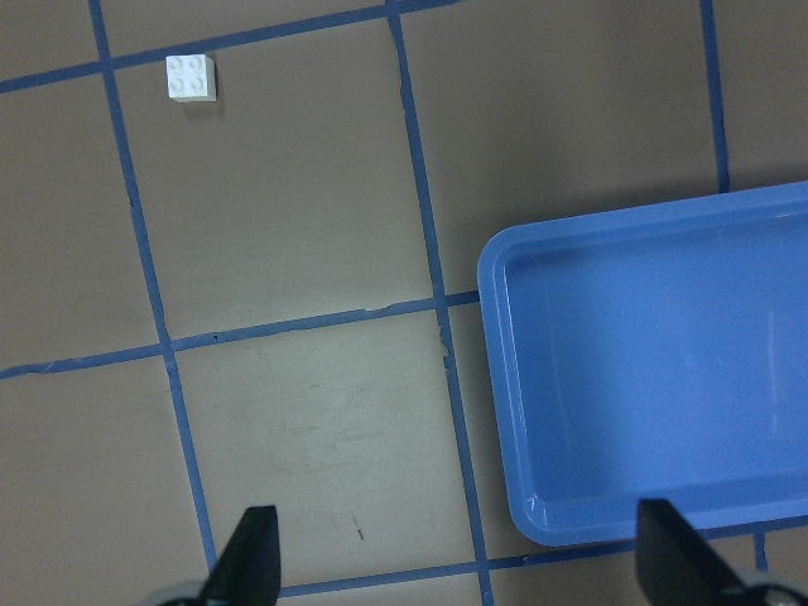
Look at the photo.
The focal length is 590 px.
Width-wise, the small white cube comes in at 0.035 metres.
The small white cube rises 0.024 metres from the floor.
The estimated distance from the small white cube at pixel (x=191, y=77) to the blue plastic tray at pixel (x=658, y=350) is 0.440 metres.
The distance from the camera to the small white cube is 0.463 metres.
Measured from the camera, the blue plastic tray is 0.490 metres away.
